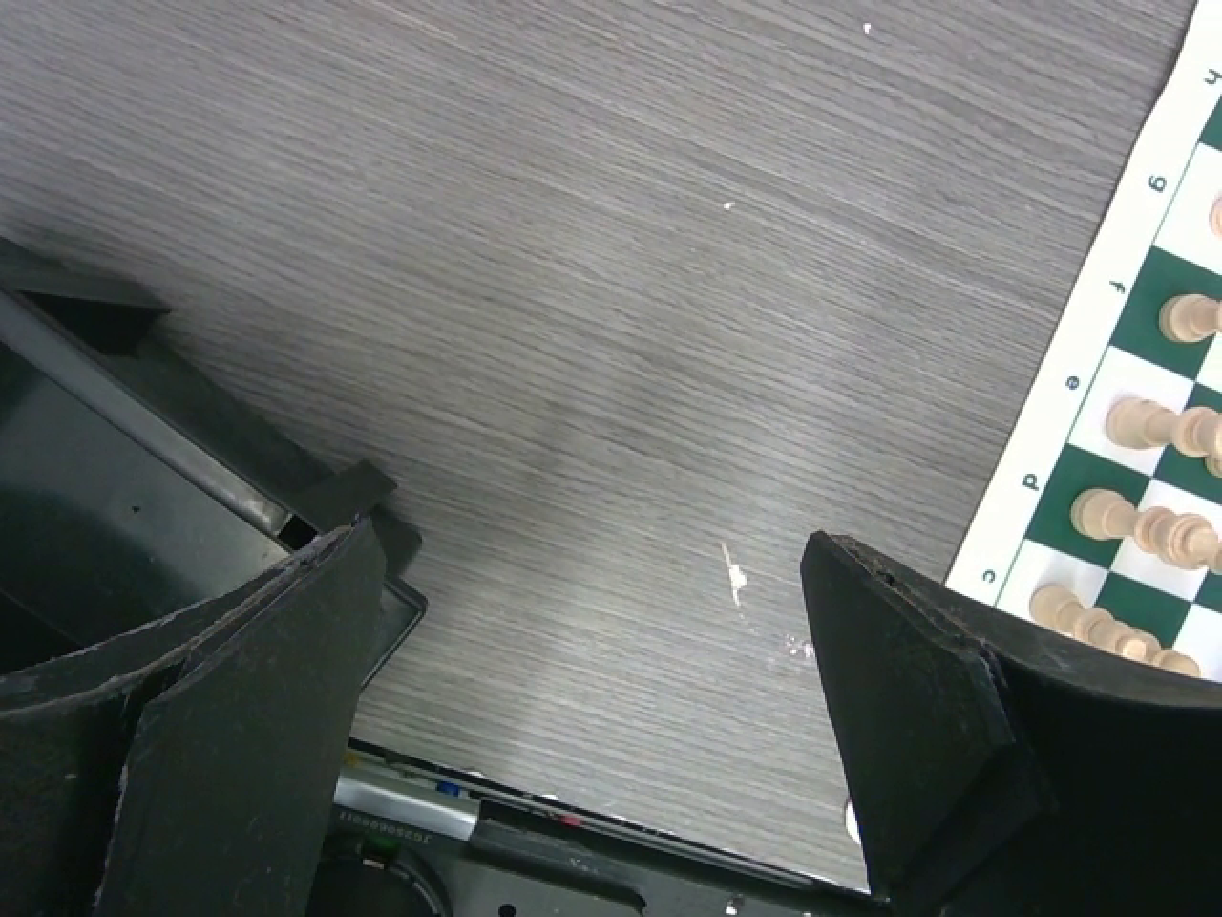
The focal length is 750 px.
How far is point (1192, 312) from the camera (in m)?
0.25
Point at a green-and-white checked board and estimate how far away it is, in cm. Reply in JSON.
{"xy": [1156, 249], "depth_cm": 25.9}
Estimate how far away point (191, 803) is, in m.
0.08
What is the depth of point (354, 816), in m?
0.26
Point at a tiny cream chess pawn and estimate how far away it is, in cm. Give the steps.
Position in the image: (1190, 316)
Edge pixels: (1190, 295), (1190, 342)
Span in the image = 342 - 295 = 47 px
True span ~ 1.6 cm
Distance from the camera = focal length * true span / span in the image = 750 * 1.6 / 47 = 25.5 cm
